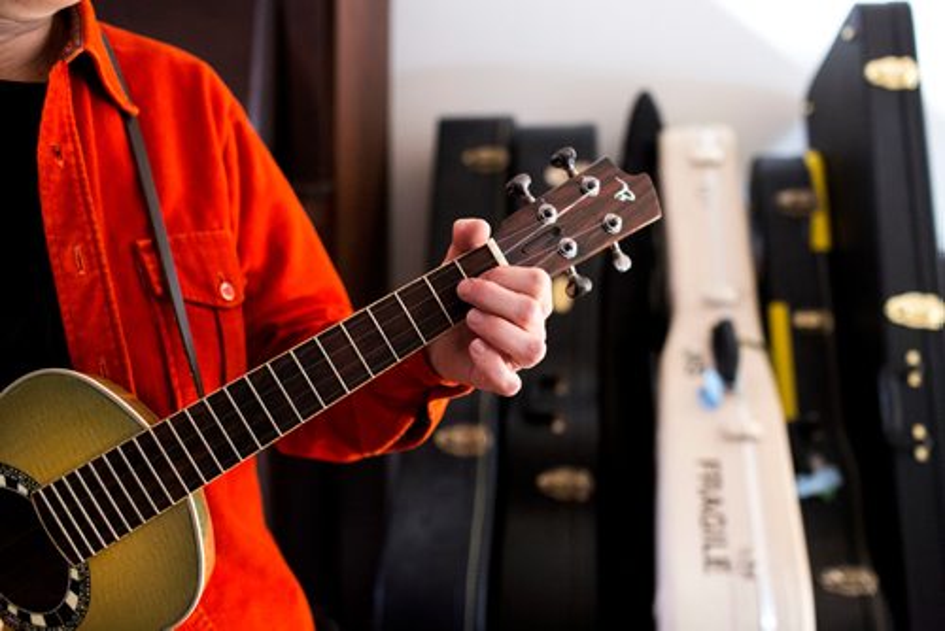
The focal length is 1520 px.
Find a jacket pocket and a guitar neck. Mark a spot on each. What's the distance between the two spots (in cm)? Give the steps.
Jacket pocket: pixel (201, 305), depth ≈ 104.0 cm
Guitar neck: pixel (333, 365), depth ≈ 95.5 cm
Difference across the image ≈ 10.6 cm
Depth difference = 104.0 − 95.5 = 8.5 cm
Distance = √(difference across the image² + depth difference²) = √(10.6² + 8.5²) = 13.6 cm
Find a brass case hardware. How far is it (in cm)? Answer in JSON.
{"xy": [463, 439], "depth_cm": 159.4}
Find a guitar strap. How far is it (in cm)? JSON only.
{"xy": [155, 225], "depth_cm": 101.8}
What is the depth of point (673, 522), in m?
1.464
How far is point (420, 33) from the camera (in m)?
1.908
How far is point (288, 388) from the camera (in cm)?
95.9
